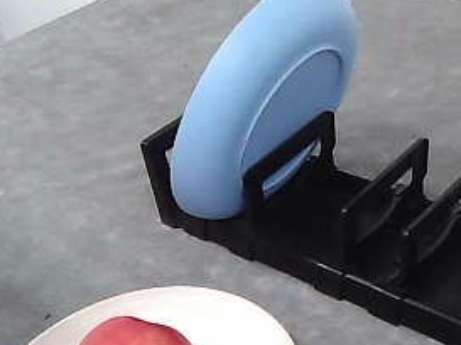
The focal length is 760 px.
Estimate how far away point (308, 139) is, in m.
0.591
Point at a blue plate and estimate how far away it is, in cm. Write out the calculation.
Position in the image: (277, 71)
Endpoints: (173, 188), (348, 0)
Apparent size = sqrt((348 - 173)**2 + (188 - 0)**2) = 257 px
Real size ~ 18.2 cm
Distance from the camera = focal length * real size / apparent size = 760 * 18.2 / 257 = 53.8 cm
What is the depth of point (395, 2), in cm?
93.6
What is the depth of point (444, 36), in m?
0.849
